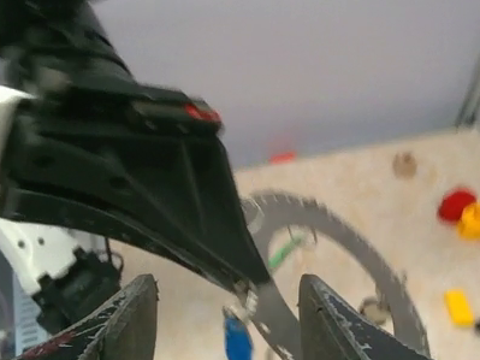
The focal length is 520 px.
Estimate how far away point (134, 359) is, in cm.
11.0
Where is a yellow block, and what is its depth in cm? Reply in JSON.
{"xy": [460, 311], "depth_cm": 69.1}
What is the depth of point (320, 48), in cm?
81.4
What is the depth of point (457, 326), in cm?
68.7
